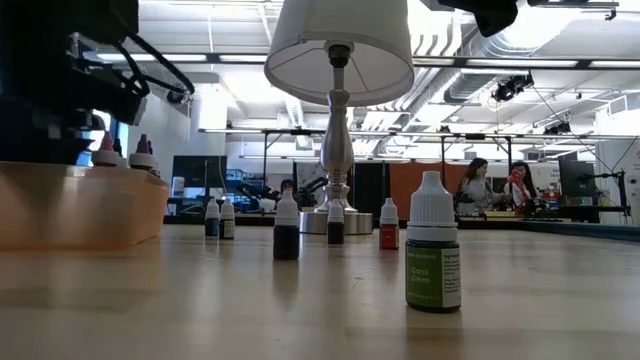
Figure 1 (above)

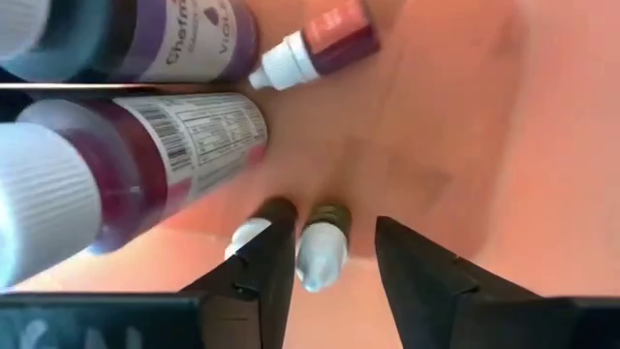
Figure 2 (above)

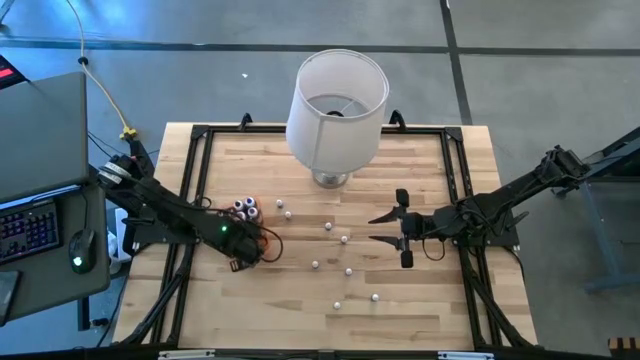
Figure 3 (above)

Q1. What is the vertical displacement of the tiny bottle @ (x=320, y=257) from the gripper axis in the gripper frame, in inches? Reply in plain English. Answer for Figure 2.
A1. 0.3 inches down.

